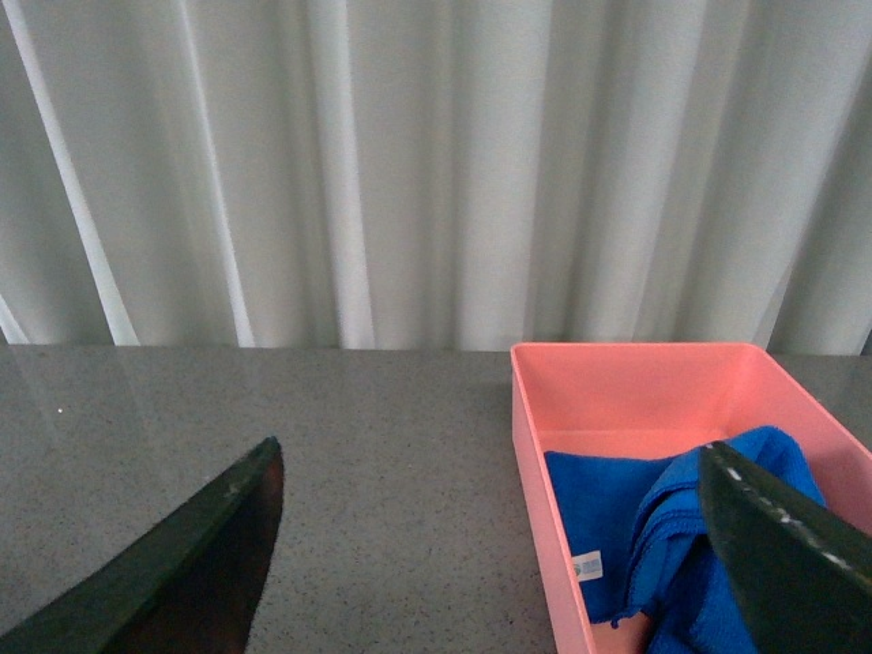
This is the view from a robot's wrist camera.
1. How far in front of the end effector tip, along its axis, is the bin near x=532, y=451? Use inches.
Something like 9.5 in.
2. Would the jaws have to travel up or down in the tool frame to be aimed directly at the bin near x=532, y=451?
Go down.
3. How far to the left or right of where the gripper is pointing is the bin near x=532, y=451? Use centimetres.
Maybe 6.5 cm to the right.
